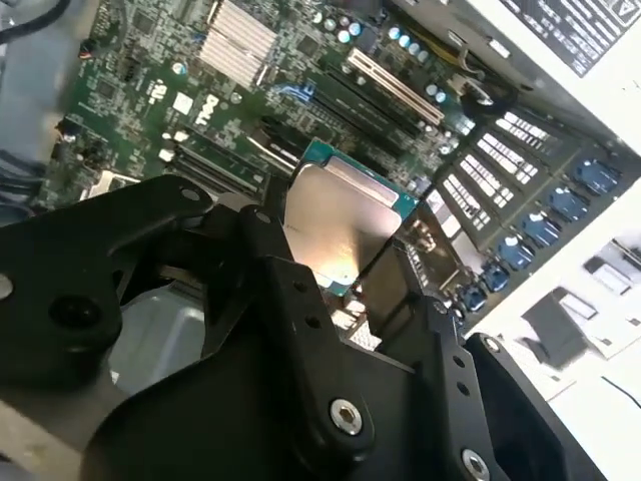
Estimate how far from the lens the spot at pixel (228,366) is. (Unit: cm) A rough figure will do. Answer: It's 7 cm away.
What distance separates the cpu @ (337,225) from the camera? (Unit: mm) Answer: It's 144 mm away.
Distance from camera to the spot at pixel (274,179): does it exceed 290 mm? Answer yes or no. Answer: no
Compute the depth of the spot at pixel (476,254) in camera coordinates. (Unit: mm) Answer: I'd say 261 mm.
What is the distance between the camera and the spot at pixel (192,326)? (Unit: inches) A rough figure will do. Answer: About 16 in.
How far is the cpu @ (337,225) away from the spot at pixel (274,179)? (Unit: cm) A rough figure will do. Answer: Close to 3 cm.
